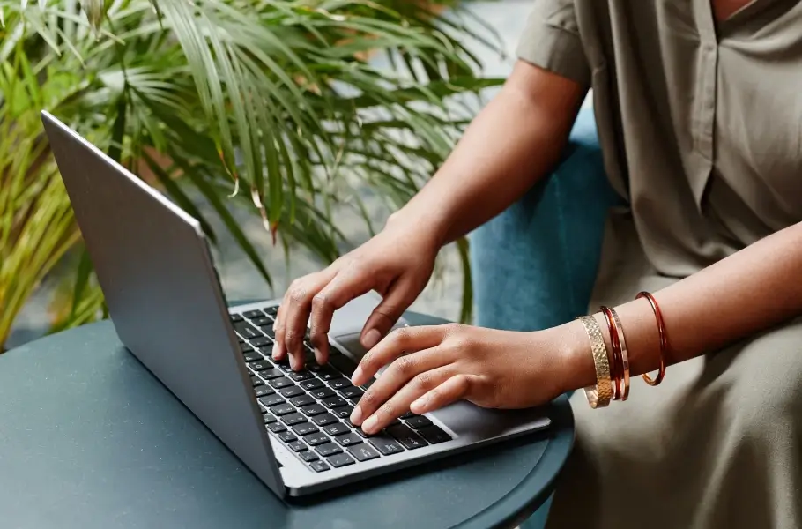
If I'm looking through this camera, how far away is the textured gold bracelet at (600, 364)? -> 1168 mm
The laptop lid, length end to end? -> 304 mm
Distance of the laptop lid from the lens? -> 1079 mm
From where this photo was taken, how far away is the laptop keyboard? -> 1144 mm
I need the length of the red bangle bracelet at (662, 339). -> 65 mm
